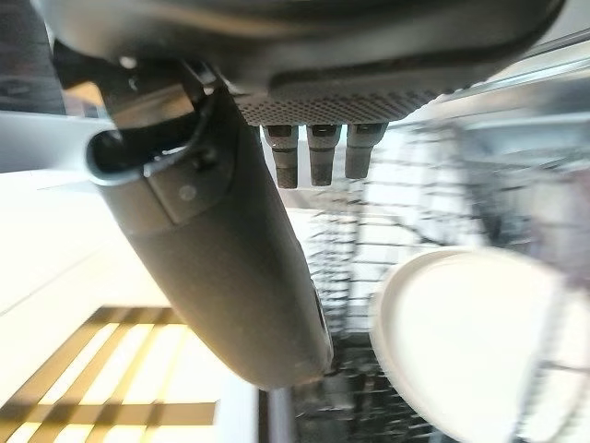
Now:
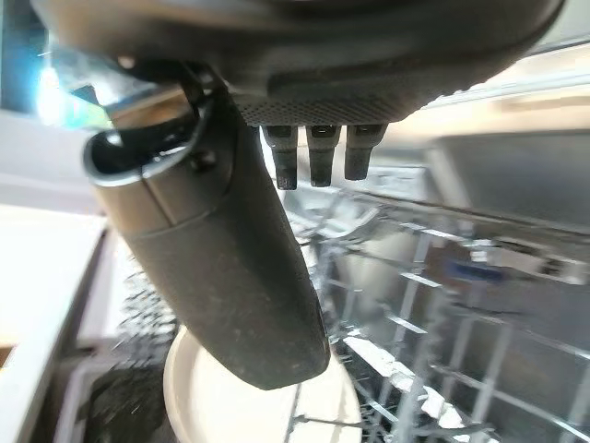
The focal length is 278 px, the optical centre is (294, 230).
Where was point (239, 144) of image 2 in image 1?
on the gripper
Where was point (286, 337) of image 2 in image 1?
on the gripper
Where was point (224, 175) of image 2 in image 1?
on the gripper
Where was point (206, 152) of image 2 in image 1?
on the gripper
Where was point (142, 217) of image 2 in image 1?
on the gripper
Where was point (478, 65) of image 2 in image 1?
on the gripper
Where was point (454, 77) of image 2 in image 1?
on the gripper
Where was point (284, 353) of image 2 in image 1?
on the gripper
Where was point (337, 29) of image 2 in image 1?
on the gripper
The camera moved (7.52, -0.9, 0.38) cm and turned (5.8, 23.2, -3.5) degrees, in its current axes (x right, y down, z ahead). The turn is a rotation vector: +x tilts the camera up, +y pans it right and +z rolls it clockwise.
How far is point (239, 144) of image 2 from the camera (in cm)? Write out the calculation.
Same point in image 1: it moves with the camera, so can't triangulate
Depth ~ 5.6 cm
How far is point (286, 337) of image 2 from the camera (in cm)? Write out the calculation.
Same point in image 1: it moves with the camera, so can't triangulate
Depth ~ 8.3 cm
